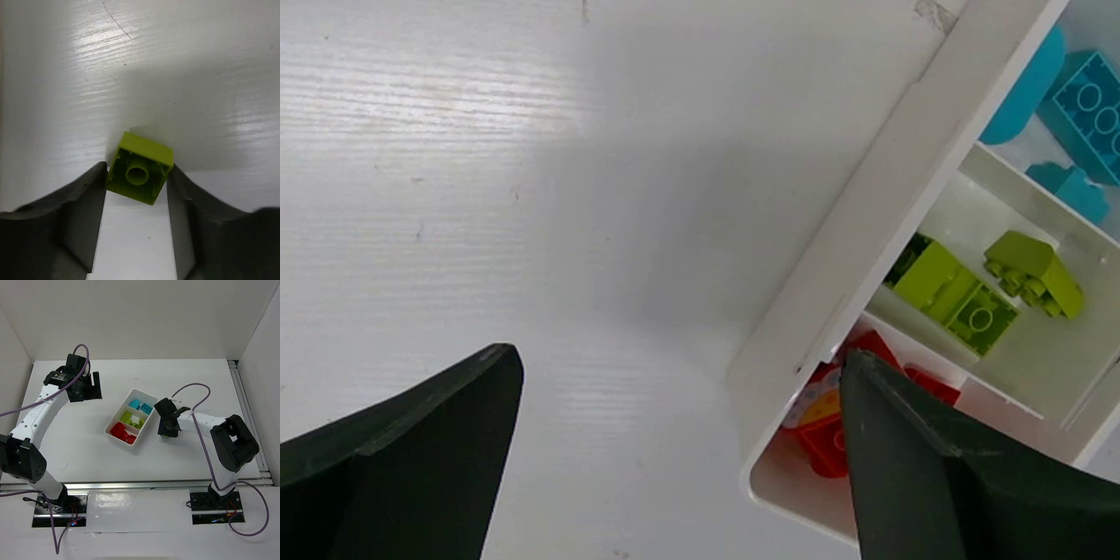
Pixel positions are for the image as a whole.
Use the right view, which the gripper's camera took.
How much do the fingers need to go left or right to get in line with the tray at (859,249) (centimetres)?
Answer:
Close to 7.4 cm right.
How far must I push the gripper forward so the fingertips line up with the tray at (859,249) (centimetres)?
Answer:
11.1 cm or so.
